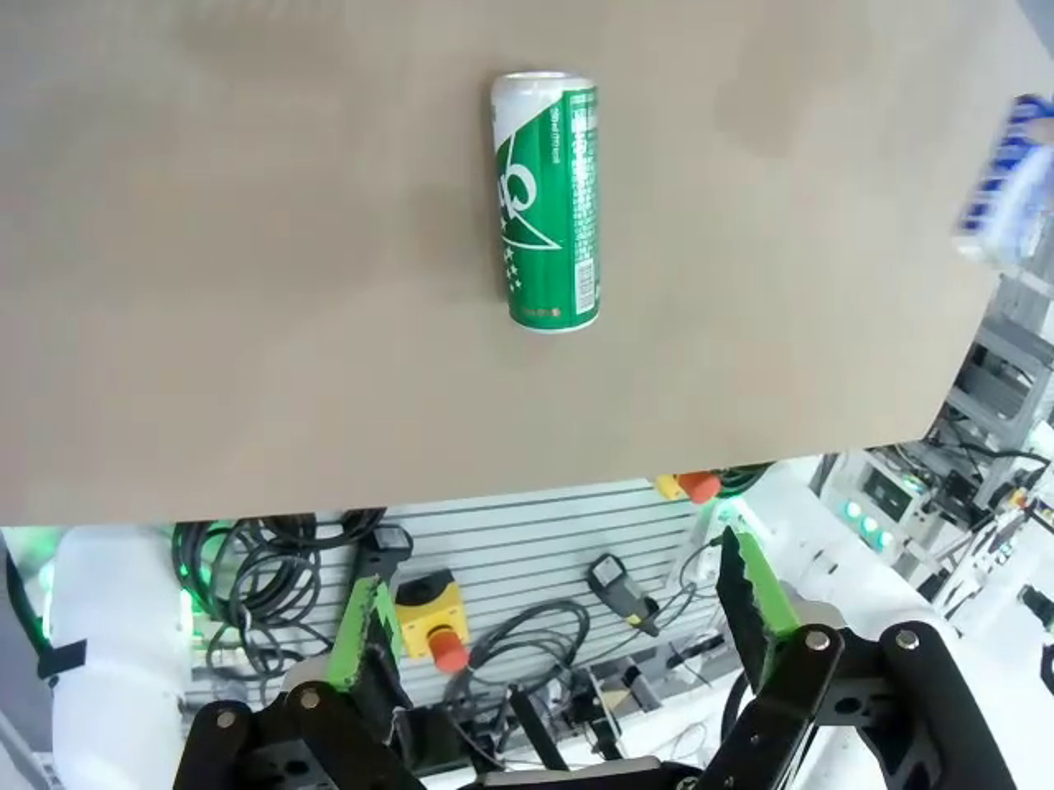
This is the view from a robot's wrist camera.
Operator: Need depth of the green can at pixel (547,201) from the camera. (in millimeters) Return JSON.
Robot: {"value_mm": 278}
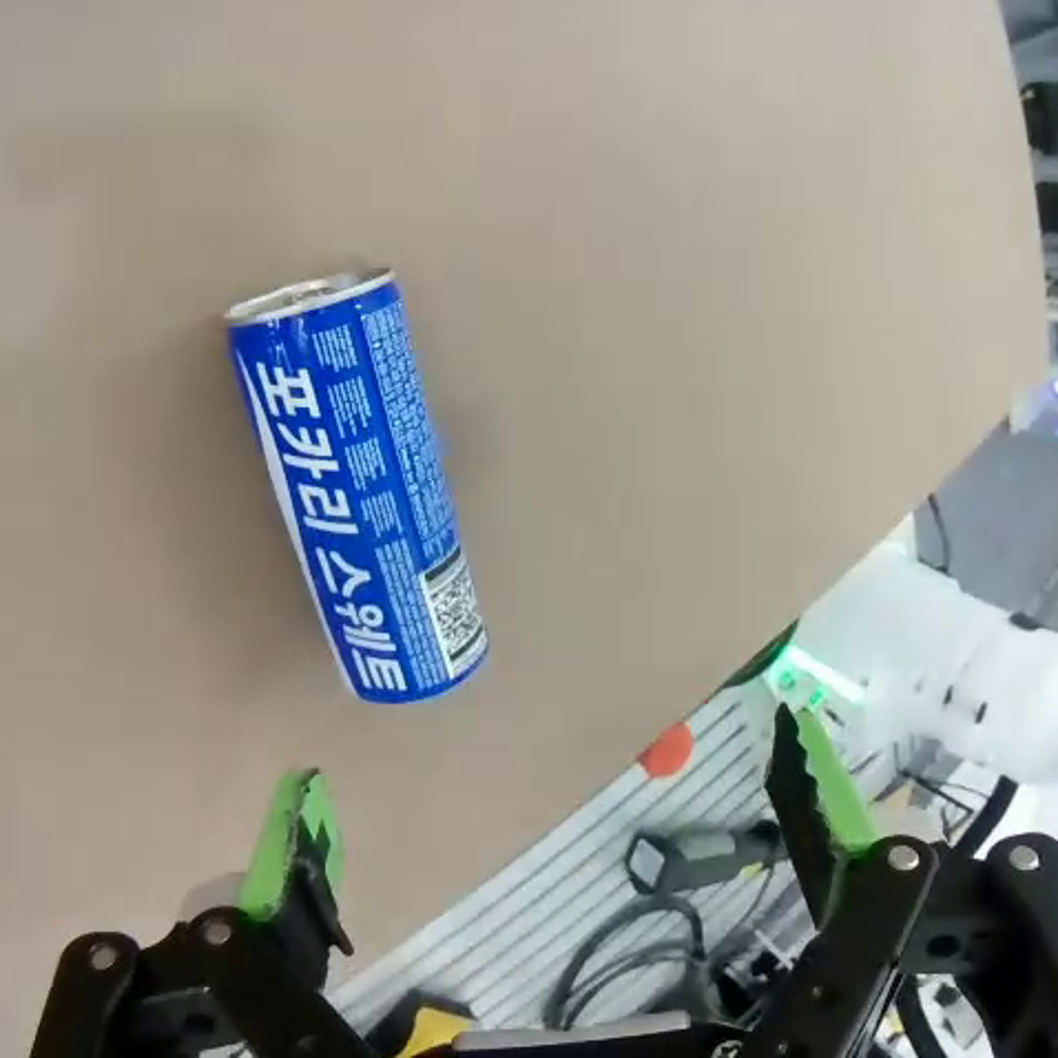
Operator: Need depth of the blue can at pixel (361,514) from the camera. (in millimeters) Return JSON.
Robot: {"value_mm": 223}
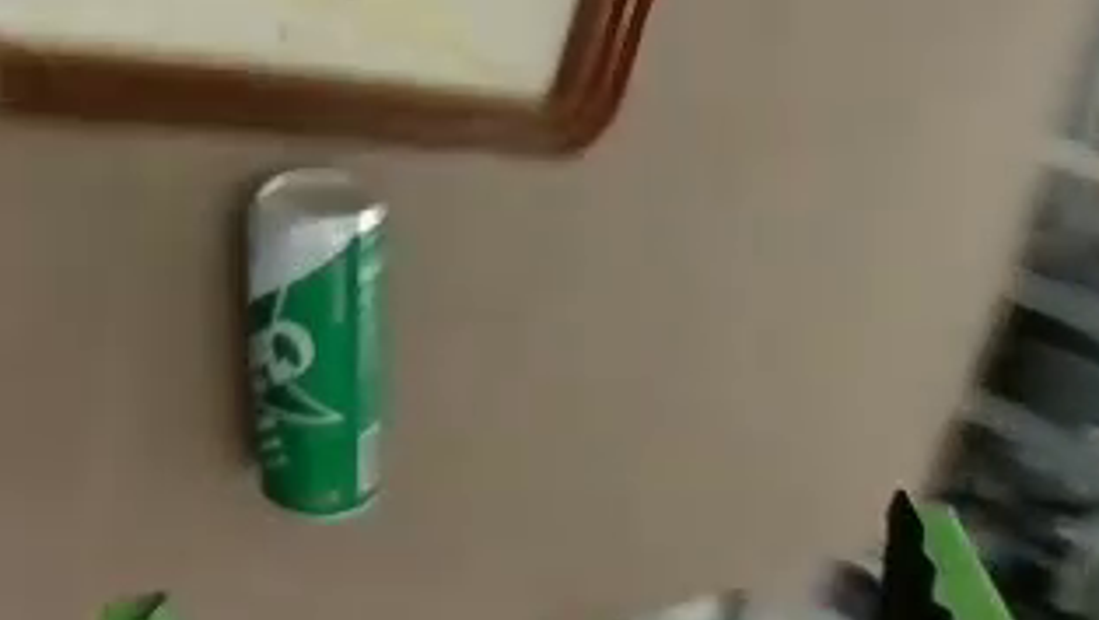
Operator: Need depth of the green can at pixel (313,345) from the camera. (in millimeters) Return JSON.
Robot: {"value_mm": 466}
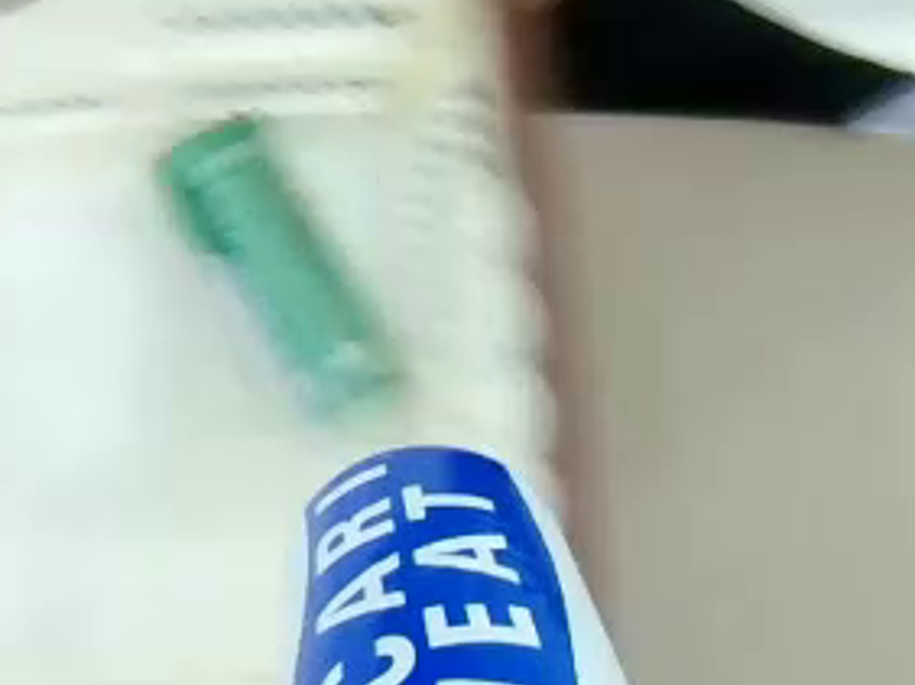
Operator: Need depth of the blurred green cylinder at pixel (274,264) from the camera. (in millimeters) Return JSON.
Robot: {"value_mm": 460}
